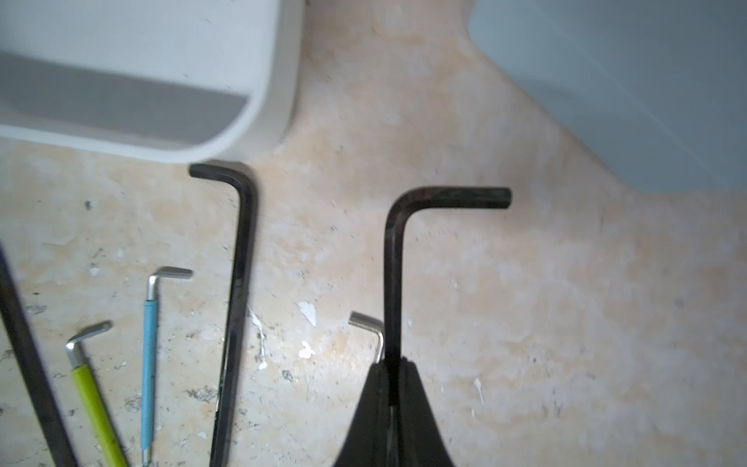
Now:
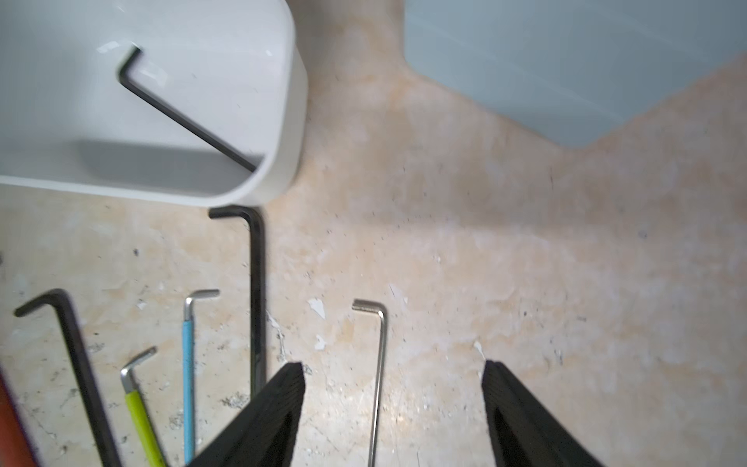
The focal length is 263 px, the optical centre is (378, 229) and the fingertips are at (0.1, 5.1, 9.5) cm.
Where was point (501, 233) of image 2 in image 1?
[531, 270]
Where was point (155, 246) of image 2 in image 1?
[113, 202]
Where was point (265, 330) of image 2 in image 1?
[244, 327]
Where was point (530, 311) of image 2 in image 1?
[540, 359]
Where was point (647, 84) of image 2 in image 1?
out of view
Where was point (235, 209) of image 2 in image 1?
[223, 172]
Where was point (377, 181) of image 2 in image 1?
[401, 180]
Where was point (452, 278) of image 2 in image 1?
[465, 309]
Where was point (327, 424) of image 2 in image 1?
[303, 433]
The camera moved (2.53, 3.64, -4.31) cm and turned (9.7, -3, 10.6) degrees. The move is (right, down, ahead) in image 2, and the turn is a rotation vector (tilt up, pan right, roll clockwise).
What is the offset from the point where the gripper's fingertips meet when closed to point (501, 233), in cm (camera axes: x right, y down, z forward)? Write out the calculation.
Match in image 1: (531, 270)
Lens distortion: small
Corrected for the turn = (531, 270) rotated by (-9.7, 3, -10.6) degrees = (565, 286)
Parallax in x = 565 - 501 = 64 px
Pixels from centre = 565 - 378 = 187 px
Depth = (focal length × move right - pixels from centre × move ahead) / parallax = (263 × 2.53 - 187 × (-4.31)) / 64 = (665.39 - (-805.97)) / 64 = 1471.36 / 64 = 23.0 cm
Right of the camera = (x - centre x) × depth / focal length = (501 - 378) × 23.0 / 263 = 10.8 cm
Down from the camera = (y - centre y) × depth / focal length = (233 - 229) × 23.0 / 263 = 0.3 cm
Offset = (right, down, depth) - fingertips = (10.8, 0.3, 23.0) - (0.1, 5.1, 9.5) = (10.7, -4.8, 13.5) cm
Between the fingers? no
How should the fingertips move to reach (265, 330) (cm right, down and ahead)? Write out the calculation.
Match in image 1: (244, 327)
Lens distortion: small
Corrected for the turn = (244, 327) rotated by (-9.7, 3, -10.6) degrees = (275, 402)
Parallax in y = 402 - 330 = 72 px
Pixels from centre = 402 - 229 = 173 px
Depth = (focal length × move down - pixels from centre × move ahead) / parallax = (263 × 3.64 - 173 × (-4.31)) / 72 = (957.32 - (-745.63)) / 72 = 1702.95 / 72 = 23.7 cm
Right of the camera ≈ -10.2 cm
Down from the camera ≈ 8.5 cm
Offset = (right, down, depth) - fingertips = (-10.2, 8.5, 23.7) - (0.1, 5.1, 9.5) = (-10.3, 3.4, 14.2) cm
Between the fingers? no
